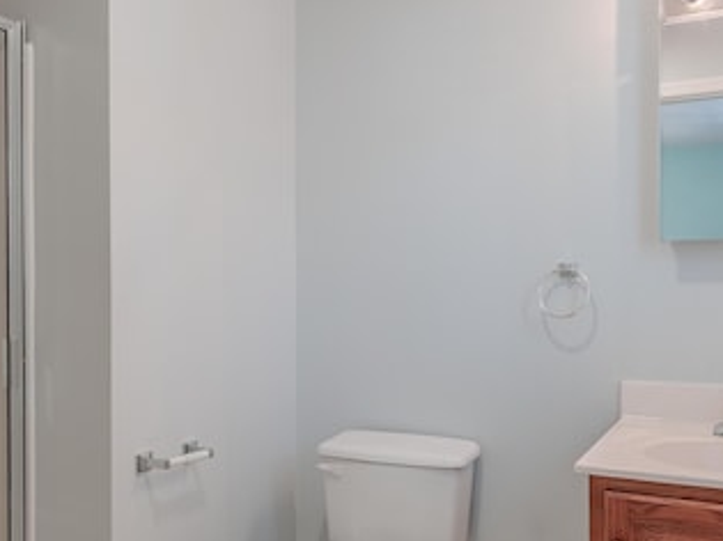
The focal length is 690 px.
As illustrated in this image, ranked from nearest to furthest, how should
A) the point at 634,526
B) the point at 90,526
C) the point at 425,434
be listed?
the point at 634,526 < the point at 90,526 < the point at 425,434

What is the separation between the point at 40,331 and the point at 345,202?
3.18ft

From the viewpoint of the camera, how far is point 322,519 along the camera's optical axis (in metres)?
2.33

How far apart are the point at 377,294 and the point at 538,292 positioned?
1.76 feet

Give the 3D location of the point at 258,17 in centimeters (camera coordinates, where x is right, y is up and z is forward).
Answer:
(-31, 80, 229)

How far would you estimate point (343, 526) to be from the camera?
79.6 inches

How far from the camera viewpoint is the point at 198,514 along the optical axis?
2021 mm

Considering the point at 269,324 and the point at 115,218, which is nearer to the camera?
the point at 115,218

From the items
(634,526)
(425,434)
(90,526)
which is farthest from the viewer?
(425,434)

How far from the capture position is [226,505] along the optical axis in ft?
6.94

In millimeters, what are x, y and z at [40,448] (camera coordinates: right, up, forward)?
(-823, -467, 1893)

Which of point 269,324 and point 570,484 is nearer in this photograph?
point 570,484

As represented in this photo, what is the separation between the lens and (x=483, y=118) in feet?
6.86

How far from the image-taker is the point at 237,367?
2170 mm

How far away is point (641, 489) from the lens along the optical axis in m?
1.38

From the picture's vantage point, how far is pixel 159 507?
1.90m

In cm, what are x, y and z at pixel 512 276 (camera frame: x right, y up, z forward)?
(46, -2, 203)

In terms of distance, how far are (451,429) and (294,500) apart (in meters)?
0.65

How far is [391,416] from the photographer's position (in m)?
2.21

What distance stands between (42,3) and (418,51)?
1034mm

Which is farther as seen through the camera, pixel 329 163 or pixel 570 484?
pixel 329 163

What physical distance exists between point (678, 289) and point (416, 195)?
0.84 metres

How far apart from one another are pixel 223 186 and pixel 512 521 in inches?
52.3
